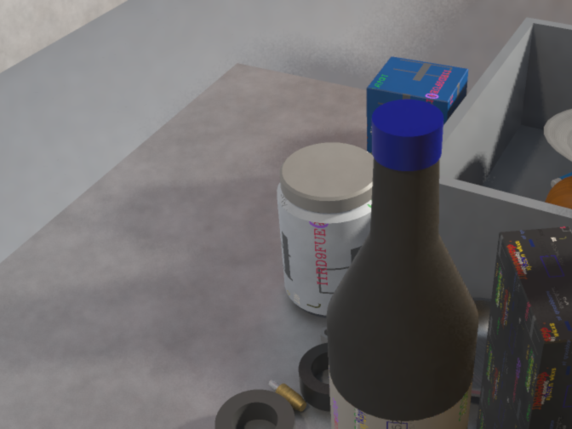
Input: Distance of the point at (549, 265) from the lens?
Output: 0.448 meters
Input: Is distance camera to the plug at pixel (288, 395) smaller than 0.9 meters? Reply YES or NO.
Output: YES
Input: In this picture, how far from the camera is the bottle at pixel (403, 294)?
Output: 0.382 meters
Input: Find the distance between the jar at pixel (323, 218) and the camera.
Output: 0.621 meters
